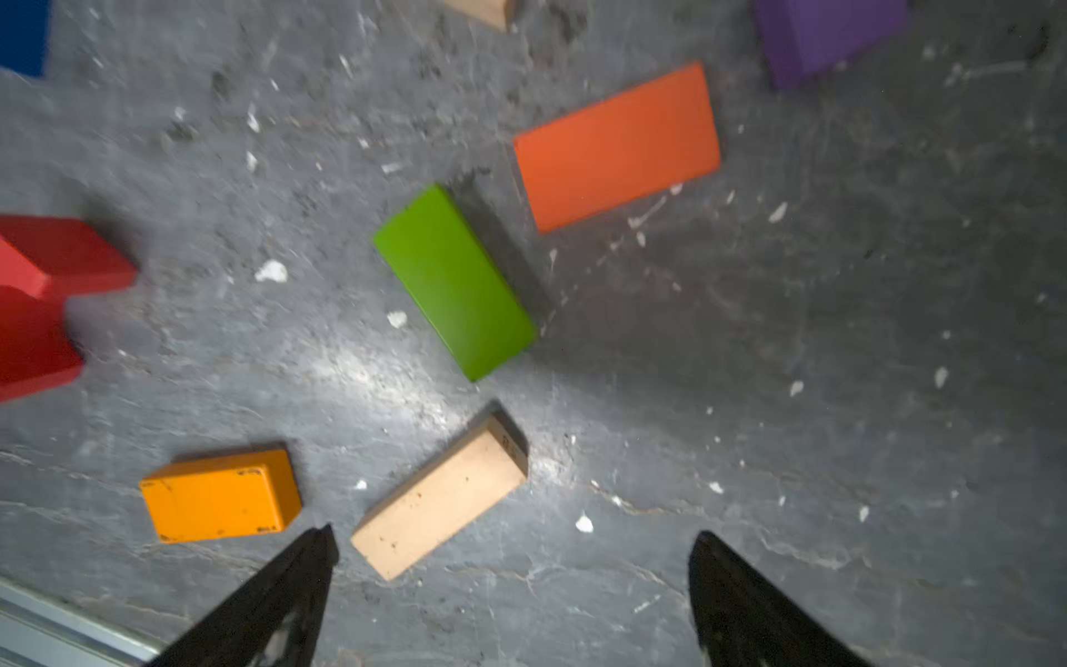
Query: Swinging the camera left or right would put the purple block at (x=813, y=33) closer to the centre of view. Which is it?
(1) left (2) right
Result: 2
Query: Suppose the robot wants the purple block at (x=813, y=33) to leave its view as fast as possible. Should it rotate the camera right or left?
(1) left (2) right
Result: 1
